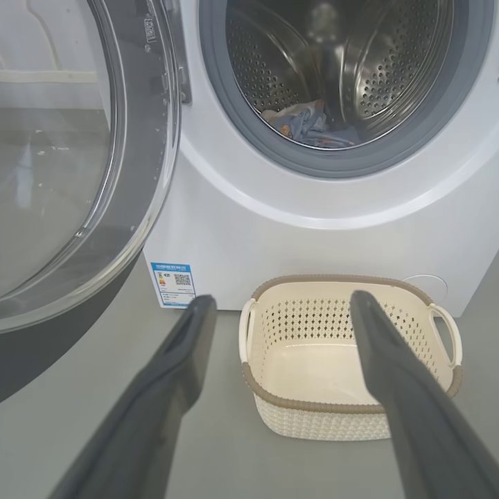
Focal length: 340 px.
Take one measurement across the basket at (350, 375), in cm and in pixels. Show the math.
Physical size ~ 22.7 cm
Opposite edges: (350, 276), (350, 440)
Size in the image = 440 - 276 = 164 px
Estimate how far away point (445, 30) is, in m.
0.39
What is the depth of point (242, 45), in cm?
64.2
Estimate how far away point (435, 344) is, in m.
0.47
